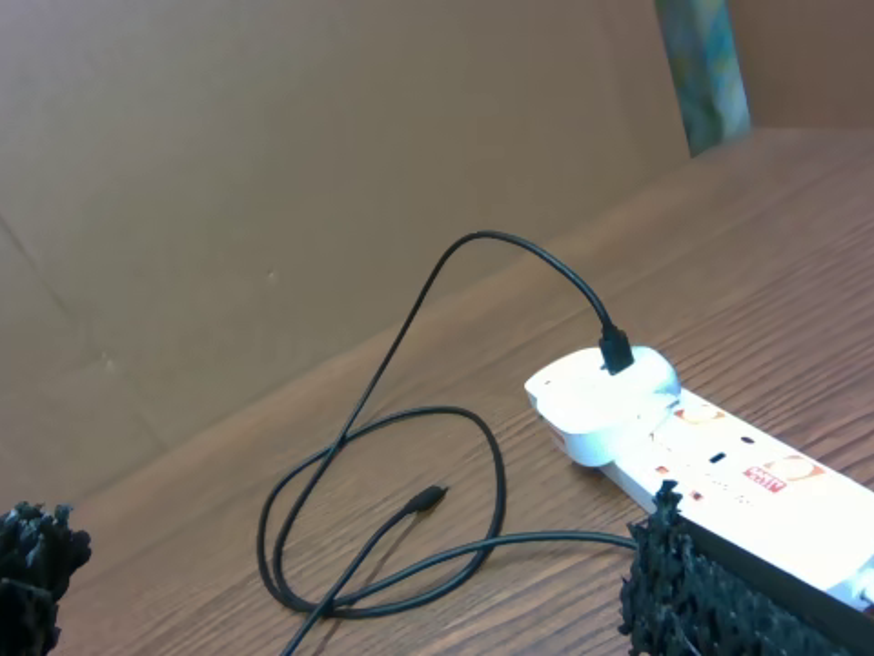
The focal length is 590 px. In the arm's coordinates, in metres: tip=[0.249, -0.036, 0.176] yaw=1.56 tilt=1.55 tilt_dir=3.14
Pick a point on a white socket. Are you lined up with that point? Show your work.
White socket: pixel (734, 460)
Spot straight below the gripper: below the picture
Error right in the picture ≈ 0.110 m
Error up in the picture ≈ 0.148 m
Picture right, in the arm's axes = (cos(yaw), sin(yaw)) = (cos(1.56), sin(1.56)) = (0.011, 1.000)
Picture up, in the arm's axes = (-sin(yaw), cos(yaw)) = (-1.000, 0.011)
Move = error right × picture right + error up × picture up = 0.110 × (0.011, 1.000) + 0.148 × (-1.000, 0.011) = (-0.147, 0.112) m
Target = tip + move = (0.249, -0.036) + (-0.147, 0.112) = (0.102, 0.076) m
Length of the move = √((-0.147)² + 0.112²) = 0.185 m
Lined up (within 0.02 m)? 0.185 ≥ 0.02, so no
